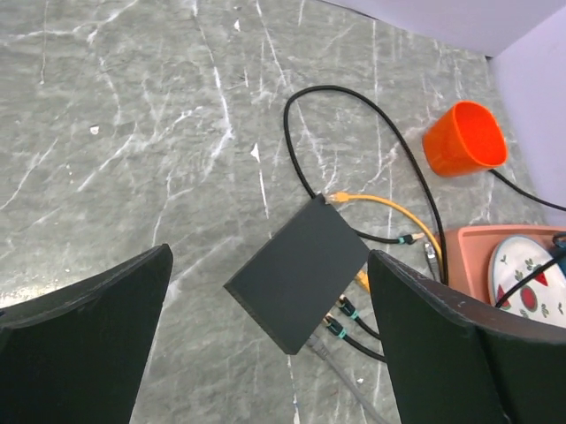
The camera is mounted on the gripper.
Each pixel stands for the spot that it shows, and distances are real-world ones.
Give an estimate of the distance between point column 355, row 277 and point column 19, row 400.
Roughly 38.7 centimetres
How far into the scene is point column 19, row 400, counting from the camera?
Roughly 6.7 centimetres
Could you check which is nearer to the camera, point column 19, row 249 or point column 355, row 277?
Point column 19, row 249
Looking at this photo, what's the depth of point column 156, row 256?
Roughly 13.3 centimetres
